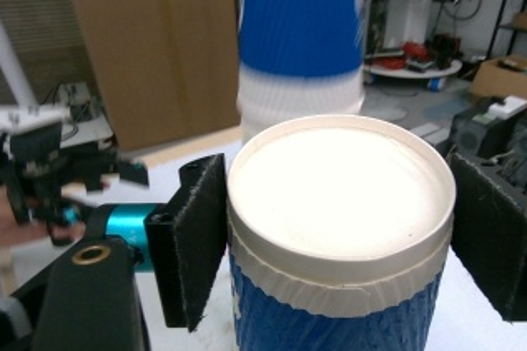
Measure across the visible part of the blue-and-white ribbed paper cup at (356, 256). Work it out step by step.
Actual size ≈ 5.2 cm
Edge pixels: (232, 255), (445, 257)
Size in pixels = √((445 − 232)² + (257 − 255)²) = 213 px
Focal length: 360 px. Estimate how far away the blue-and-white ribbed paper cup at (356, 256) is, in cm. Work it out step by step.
Depth = focal length × actual size ÷ size in pixels = 360 × 5.2 ÷ 213 = 8.8 cm
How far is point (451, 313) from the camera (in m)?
0.417
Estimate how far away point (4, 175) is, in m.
0.349
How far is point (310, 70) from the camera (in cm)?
18.2
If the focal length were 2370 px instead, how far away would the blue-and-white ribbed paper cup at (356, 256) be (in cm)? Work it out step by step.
Depth = focal length × actual size ÷ size in pixels = 2370 × 5.2 ÷ 213 = 57.9 cm
